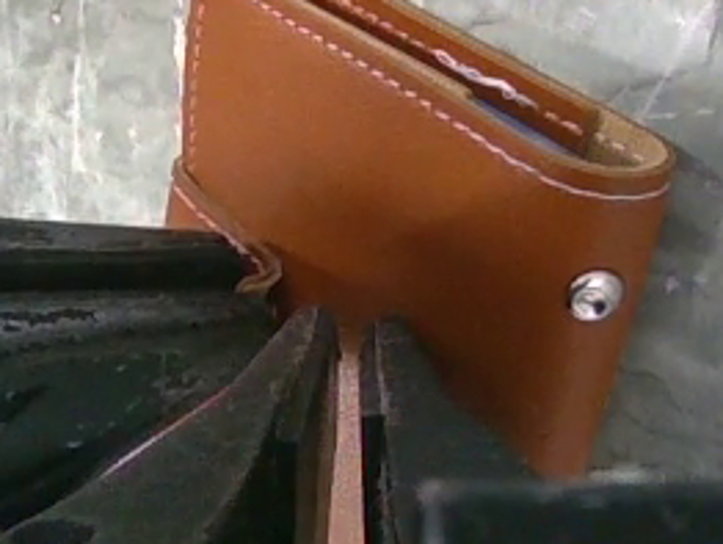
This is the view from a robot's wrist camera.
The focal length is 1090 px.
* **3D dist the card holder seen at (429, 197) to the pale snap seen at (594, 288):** 1.0 inches.
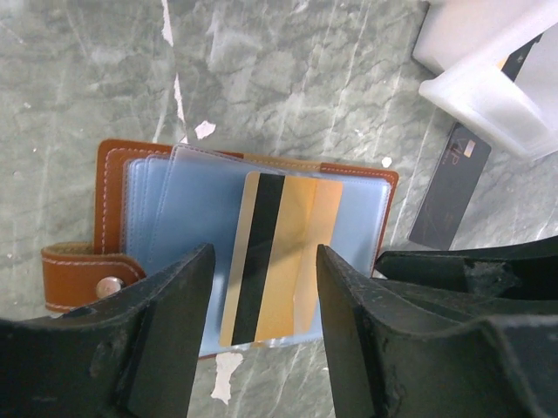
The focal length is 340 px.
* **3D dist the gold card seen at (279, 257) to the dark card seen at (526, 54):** 8.6 inches.
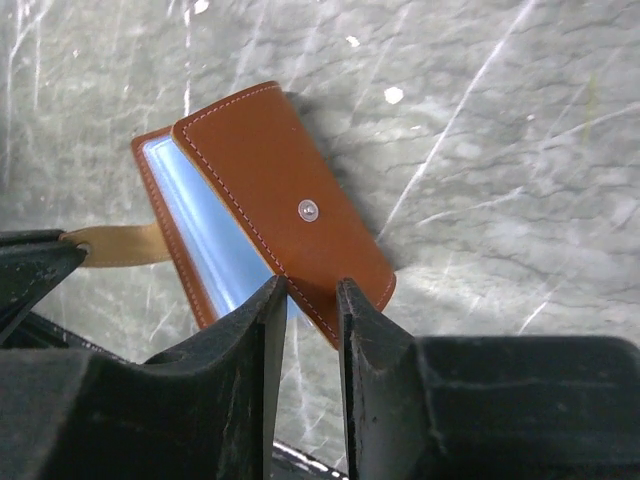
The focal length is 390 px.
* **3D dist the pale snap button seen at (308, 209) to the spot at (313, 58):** 3.0 inches.
